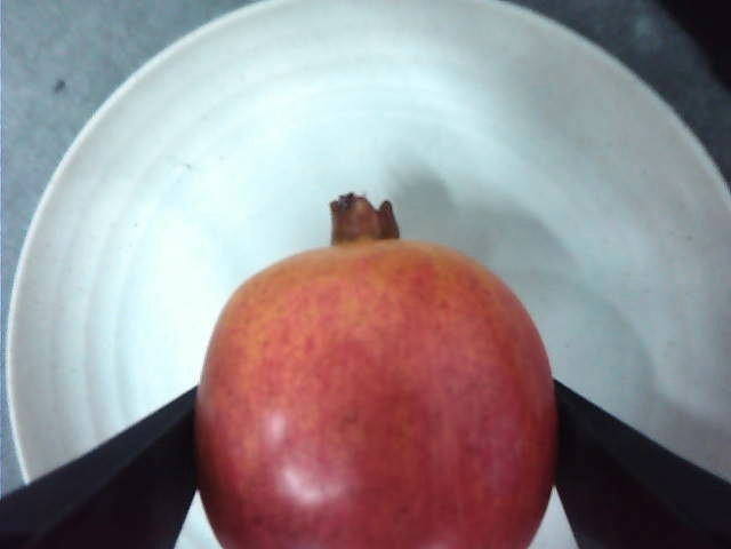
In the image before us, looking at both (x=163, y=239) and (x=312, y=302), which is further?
(x=163, y=239)

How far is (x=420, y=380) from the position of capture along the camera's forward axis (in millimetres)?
85

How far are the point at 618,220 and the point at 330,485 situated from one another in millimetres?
110

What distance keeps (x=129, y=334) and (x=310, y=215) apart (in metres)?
0.07

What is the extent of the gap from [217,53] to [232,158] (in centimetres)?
3.1

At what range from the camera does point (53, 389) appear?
0.15 meters

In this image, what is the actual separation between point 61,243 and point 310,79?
0.08m

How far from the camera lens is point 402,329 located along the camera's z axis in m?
0.09

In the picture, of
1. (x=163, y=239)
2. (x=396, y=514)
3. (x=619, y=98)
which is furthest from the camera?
(x=163, y=239)

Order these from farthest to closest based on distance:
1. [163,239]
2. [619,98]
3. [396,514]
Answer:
1. [163,239]
2. [619,98]
3. [396,514]

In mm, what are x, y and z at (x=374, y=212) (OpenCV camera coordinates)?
(0, -14, 115)

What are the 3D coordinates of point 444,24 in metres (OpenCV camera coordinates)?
(0.018, -0.064, 0.135)

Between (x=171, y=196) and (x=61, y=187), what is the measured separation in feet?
0.09

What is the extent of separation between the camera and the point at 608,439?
0.09 meters

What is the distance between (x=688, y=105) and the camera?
0.468ft

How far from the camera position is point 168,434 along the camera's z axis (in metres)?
0.09

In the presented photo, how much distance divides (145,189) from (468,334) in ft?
0.36

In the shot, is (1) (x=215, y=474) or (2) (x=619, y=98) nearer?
(1) (x=215, y=474)

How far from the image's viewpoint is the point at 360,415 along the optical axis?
0.272 feet

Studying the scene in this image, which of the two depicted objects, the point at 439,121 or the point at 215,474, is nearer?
the point at 215,474

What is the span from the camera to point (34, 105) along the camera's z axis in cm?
17.6

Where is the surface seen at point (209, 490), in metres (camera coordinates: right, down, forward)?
(-0.029, 0.038, 0.091)

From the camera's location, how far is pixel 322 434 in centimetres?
8.3
